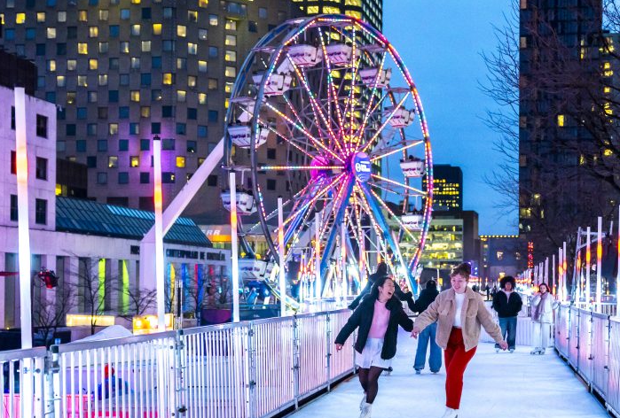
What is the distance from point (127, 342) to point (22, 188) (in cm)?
160

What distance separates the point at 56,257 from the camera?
75.3 metres

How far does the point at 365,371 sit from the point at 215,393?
2.73m

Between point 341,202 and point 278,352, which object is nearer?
point 278,352

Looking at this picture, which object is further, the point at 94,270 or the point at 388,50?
the point at 94,270

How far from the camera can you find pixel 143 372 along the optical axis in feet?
34.0

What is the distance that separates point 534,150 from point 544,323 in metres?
13.1

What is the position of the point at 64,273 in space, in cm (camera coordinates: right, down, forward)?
(-1596, 417, 7617)

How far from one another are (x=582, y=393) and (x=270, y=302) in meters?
36.8

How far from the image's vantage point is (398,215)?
2017 inches

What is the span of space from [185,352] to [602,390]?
7.66 meters

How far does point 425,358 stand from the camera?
23119 mm

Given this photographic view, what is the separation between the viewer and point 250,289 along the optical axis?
60.0m

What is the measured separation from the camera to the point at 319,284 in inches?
1534

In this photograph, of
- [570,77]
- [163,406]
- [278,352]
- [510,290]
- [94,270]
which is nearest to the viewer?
[163,406]

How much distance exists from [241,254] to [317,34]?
2101 centimetres

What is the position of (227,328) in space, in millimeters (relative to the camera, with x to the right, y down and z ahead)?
(-916, 1337, 12967)

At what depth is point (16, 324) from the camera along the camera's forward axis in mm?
69553

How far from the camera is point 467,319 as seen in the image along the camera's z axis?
14015mm

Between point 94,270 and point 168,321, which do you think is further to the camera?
point 94,270

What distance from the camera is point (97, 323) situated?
222 ft

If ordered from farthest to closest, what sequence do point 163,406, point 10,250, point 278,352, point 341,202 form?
point 10,250 → point 341,202 → point 278,352 → point 163,406

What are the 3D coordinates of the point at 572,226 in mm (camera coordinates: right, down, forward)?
(14260, 948, 62260)
